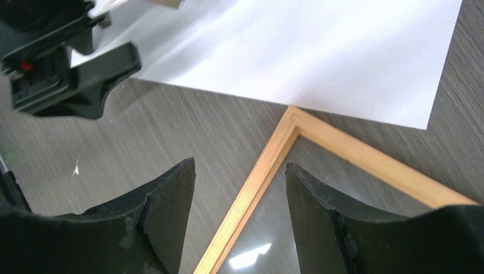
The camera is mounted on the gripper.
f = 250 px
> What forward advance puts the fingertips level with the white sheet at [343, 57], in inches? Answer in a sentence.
For the fingertips to be even with the white sheet at [343, 57], the arm must advance 4.7 in.
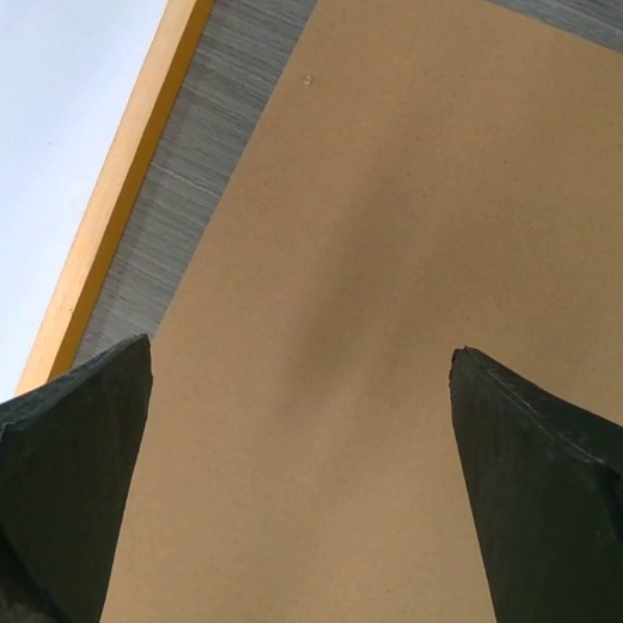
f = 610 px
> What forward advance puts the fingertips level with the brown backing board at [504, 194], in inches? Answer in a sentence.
For the fingertips to be even with the brown backing board at [504, 194], the arm must advance 5.8 in.
